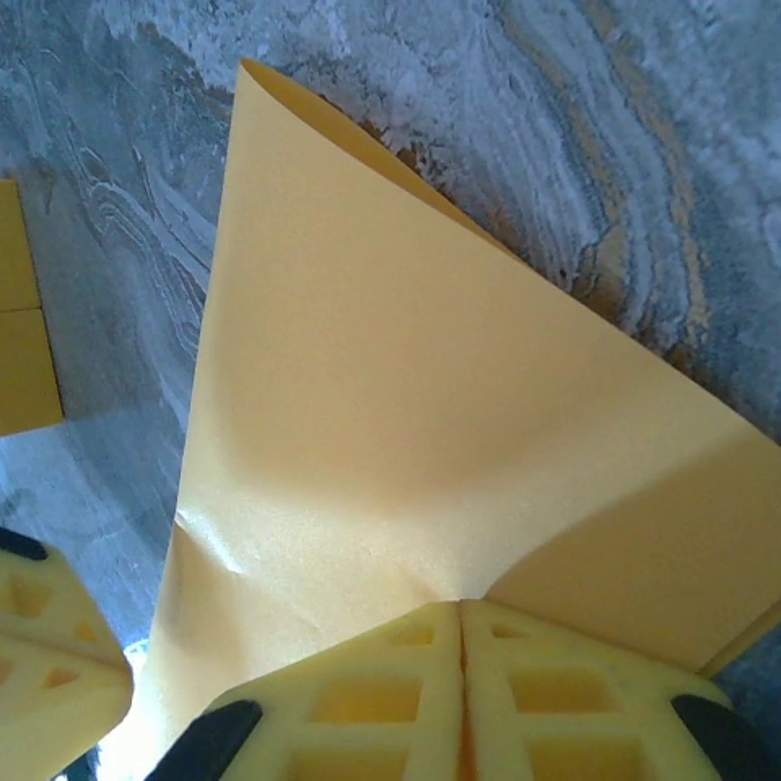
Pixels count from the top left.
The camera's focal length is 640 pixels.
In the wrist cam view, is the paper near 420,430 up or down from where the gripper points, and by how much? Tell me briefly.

Nudge it 0.03 meters up.

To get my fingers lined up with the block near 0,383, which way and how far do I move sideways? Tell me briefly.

Roughly 0.15 meters left.

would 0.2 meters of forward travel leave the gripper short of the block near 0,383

no

